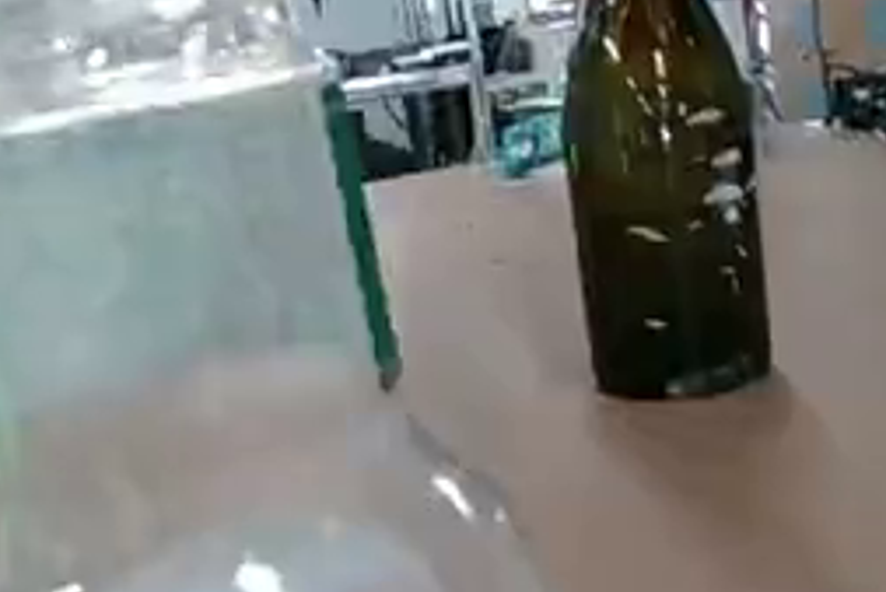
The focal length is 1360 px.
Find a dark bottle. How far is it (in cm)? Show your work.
Location: (656, 124)
Opposite edges: (572, 61), (726, 47)
Span in pixels = √((726 − 572)² + (61 − 47)²) = 155 px
Real span ≈ 6.8 cm
Depth = focal length × real span ÷ span in pixels = 1360 × 6.8 ÷ 155 = 59.7 cm
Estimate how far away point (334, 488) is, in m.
0.118
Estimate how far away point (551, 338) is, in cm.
78.0
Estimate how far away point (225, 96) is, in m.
0.110
